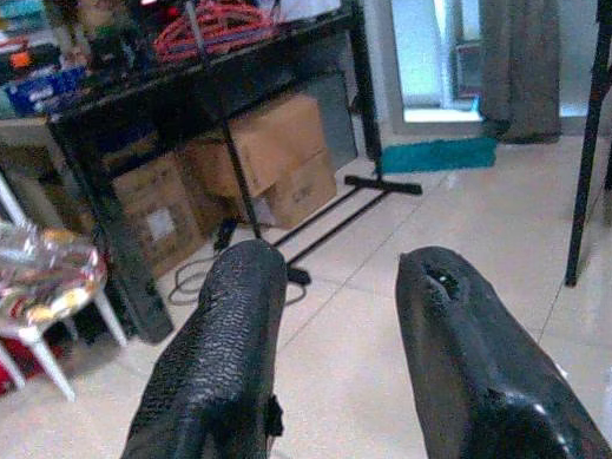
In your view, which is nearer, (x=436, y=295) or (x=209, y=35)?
(x=436, y=295)

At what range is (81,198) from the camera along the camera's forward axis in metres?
1.13

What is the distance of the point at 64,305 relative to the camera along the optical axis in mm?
1092

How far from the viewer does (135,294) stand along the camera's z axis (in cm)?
125.2

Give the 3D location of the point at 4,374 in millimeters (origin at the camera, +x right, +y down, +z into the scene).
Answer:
(-770, 370, 1217)

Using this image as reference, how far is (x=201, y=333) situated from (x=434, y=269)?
4.1 centimetres

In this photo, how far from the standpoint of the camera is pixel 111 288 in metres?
1.26

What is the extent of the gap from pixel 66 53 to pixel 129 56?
0.993 feet

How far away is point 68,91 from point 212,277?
1.39m

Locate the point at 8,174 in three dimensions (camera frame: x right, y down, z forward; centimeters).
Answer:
(-86.2, -16.1, 138.9)

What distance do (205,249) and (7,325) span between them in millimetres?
687

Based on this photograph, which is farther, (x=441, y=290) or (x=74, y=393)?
(x=74, y=393)

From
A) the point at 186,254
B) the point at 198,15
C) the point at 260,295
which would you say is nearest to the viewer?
the point at 260,295

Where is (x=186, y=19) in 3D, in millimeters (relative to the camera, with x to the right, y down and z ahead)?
(-294, -518, 1188)

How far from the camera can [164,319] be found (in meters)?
1.33

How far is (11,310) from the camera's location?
3.478 ft

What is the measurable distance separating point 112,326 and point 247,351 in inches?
52.75

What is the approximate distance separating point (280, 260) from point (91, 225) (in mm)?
1204

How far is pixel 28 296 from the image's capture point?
106.9 centimetres

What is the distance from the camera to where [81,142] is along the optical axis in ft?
3.57

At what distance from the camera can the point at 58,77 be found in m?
1.33

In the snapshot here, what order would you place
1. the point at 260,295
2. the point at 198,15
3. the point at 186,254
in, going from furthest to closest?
the point at 186,254
the point at 198,15
the point at 260,295
